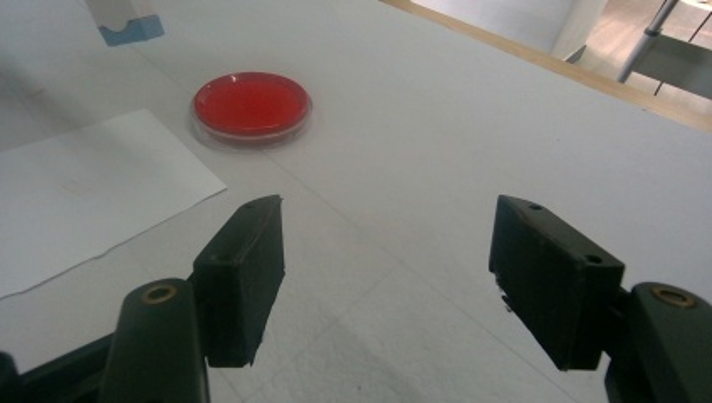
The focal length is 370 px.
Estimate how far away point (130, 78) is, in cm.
27.7
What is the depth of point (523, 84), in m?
0.333
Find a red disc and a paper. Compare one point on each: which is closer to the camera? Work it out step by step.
Red disc: pixel (251, 104), depth ≈ 24.6 cm
Paper: pixel (99, 180), depth ≈ 20.0 cm
Comparison: 20.0 < 24.6
Answer: paper
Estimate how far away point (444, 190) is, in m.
0.223
